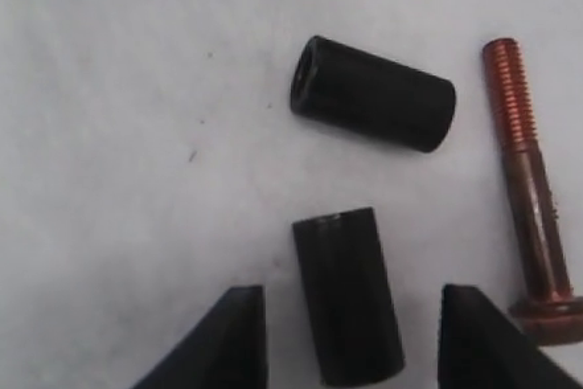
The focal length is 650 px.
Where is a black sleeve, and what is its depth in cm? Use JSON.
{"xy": [345, 295], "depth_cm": 12.7}
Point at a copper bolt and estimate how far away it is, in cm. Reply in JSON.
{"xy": [538, 203], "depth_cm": 14.9}
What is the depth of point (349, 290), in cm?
12.7
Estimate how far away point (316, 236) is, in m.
0.126
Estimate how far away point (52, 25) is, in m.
0.126
